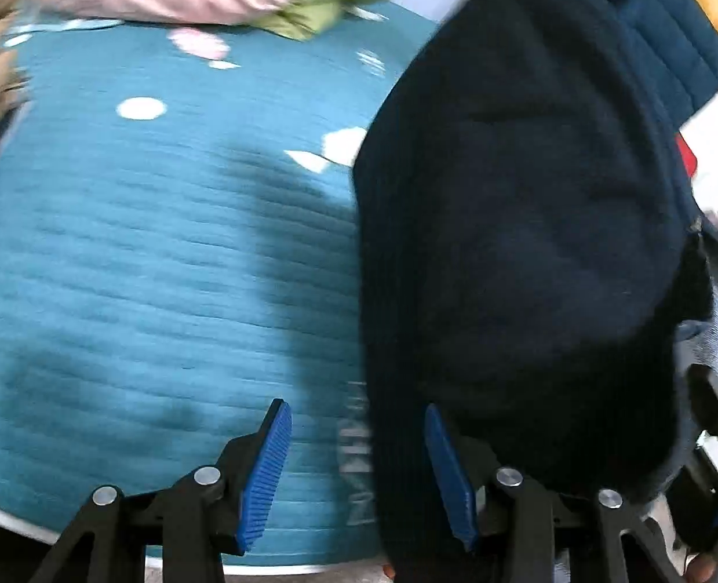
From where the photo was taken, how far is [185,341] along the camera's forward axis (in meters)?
0.192

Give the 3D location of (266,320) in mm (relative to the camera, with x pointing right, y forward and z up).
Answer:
(-59, 223, -18)

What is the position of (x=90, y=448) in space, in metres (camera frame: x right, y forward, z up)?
(-0.148, 0.138, -0.082)

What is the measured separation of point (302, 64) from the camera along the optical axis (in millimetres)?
406

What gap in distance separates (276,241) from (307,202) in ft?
0.172

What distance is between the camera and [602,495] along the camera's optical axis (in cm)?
6.0

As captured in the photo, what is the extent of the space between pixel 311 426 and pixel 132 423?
4.25 inches

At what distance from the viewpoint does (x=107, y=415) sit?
15.1 cm

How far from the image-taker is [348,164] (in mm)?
334

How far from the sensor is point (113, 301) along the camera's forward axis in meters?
0.181

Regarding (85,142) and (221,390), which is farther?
(85,142)

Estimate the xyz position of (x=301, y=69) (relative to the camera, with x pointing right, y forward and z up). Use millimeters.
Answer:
(-75, 396, 293)

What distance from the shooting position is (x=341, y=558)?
16.8 cm

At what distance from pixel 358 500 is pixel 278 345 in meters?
0.111

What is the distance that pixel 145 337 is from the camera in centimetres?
18.1

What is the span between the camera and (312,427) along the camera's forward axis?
0.667ft

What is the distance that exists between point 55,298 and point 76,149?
0.147m

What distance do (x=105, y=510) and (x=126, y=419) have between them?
128mm

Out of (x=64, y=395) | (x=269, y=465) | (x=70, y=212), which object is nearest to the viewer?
(x=269, y=465)

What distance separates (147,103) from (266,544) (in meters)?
0.381

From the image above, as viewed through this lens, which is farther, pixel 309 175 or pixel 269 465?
pixel 309 175

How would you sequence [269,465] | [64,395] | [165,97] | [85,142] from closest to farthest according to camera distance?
[269,465]
[64,395]
[85,142]
[165,97]

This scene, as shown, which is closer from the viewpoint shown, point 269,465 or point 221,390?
point 269,465
